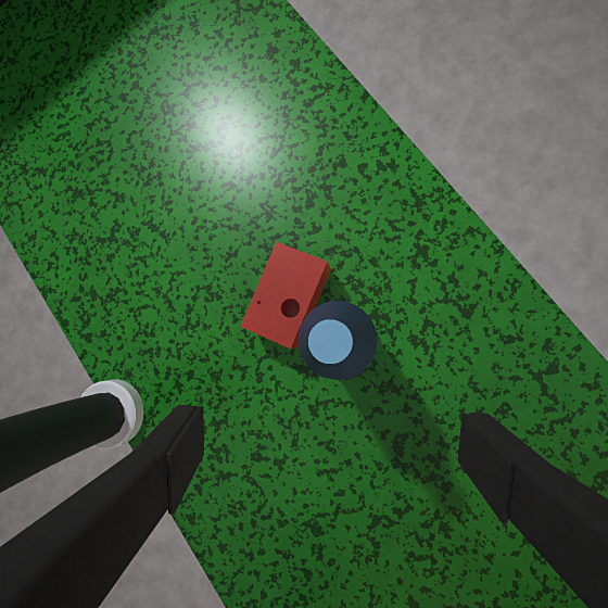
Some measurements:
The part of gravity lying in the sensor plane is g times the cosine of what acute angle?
79°

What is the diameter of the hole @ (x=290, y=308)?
0.02 m

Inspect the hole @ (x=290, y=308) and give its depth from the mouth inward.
0.02 m

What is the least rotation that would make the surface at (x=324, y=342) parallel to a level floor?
0°

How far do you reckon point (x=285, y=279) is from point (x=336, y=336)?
0.19 m

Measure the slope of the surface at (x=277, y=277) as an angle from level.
0°

